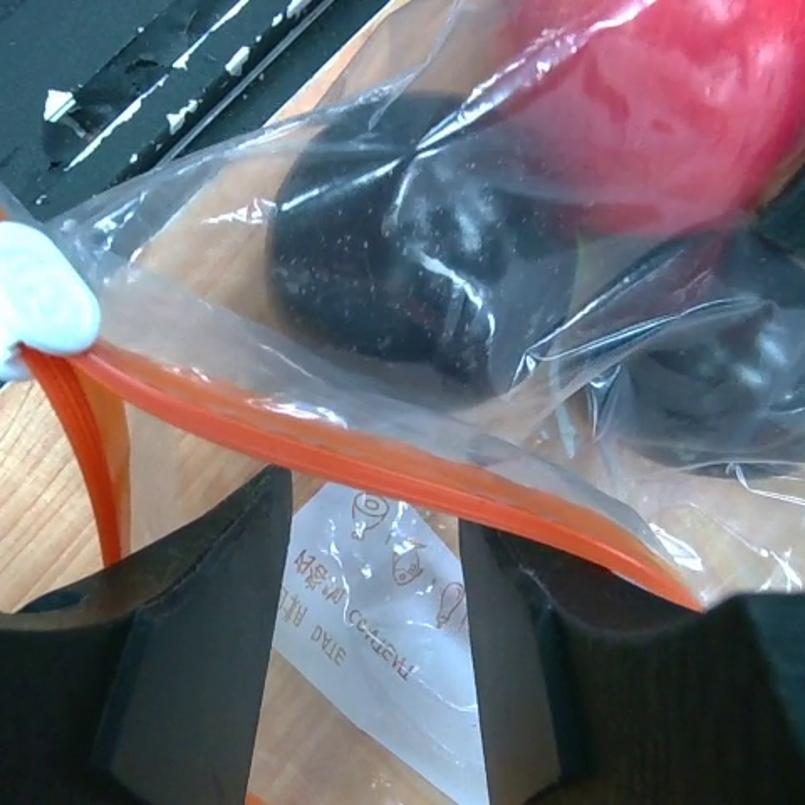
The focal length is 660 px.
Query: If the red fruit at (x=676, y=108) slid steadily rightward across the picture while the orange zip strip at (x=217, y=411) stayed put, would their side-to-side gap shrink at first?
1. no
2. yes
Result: 1
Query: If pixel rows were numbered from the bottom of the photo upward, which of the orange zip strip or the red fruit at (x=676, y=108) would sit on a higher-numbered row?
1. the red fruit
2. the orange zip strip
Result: 1
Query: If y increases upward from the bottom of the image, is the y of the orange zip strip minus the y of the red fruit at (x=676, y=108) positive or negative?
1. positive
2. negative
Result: 2
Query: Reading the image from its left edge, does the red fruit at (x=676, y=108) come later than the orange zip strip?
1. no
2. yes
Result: 2
